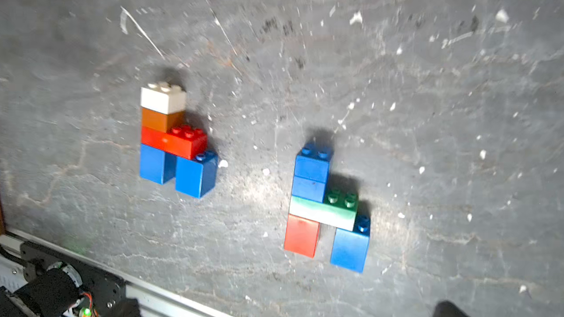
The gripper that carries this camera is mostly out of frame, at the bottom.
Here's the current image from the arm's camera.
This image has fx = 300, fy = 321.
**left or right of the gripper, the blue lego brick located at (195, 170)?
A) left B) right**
A) left

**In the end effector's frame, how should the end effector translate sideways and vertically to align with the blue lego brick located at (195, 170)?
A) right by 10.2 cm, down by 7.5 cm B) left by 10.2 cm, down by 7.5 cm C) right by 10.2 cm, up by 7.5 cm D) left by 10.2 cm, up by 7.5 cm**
B) left by 10.2 cm, down by 7.5 cm

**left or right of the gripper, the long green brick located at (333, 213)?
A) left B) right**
B) right

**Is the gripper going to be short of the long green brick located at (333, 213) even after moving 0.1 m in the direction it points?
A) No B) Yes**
B) Yes

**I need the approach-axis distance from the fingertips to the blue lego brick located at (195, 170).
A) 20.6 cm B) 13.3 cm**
A) 20.6 cm

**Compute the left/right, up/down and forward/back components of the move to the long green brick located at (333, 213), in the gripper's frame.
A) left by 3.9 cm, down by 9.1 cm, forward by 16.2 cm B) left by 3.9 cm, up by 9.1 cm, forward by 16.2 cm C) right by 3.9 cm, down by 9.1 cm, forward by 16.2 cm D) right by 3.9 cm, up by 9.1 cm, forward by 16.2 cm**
C) right by 3.9 cm, down by 9.1 cm, forward by 16.2 cm

